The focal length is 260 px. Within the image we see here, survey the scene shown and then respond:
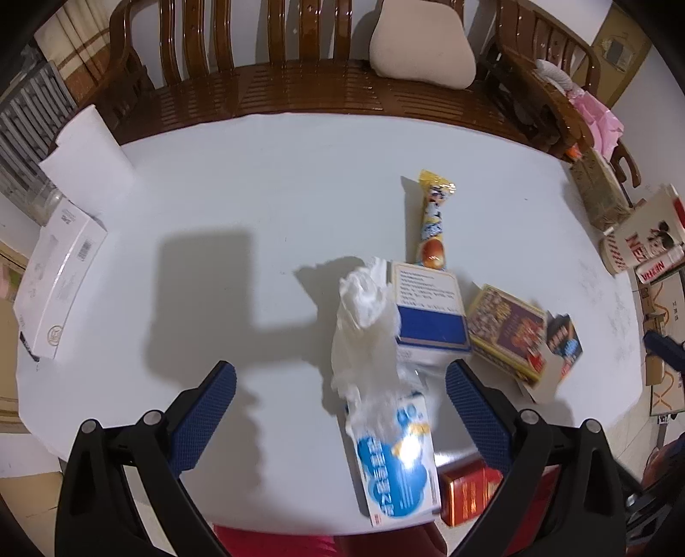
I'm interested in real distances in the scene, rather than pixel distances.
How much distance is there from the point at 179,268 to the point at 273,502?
0.234m

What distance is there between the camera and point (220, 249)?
0.754 ft

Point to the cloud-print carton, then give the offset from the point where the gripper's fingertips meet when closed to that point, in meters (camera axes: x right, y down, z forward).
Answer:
[396,463], offset (0.042, 0.097, 0.032)

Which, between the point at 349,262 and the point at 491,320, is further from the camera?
the point at 349,262

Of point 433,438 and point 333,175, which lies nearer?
point 433,438

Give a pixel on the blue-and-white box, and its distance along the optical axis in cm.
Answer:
[431,315], 18.3 cm

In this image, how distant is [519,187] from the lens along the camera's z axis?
0.940 ft

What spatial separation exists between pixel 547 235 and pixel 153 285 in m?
0.469

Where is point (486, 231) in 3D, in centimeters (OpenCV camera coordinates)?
(16.2, -6.3, 25.6)

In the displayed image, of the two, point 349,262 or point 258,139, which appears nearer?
point 349,262

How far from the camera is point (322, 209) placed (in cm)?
24.9

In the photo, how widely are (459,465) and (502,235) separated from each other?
246 mm

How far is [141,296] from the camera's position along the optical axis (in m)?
0.209

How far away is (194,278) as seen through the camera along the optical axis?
21.9cm

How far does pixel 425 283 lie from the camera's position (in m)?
0.205

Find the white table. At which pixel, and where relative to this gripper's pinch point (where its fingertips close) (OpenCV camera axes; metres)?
(256, 179), offset (-0.090, -0.151, 0.126)

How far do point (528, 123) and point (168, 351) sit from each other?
47.54 inches

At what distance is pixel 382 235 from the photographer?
24.4cm

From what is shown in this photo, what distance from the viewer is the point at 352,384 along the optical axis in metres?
0.162

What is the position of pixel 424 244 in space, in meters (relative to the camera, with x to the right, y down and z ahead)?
(0.074, -0.038, 0.222)
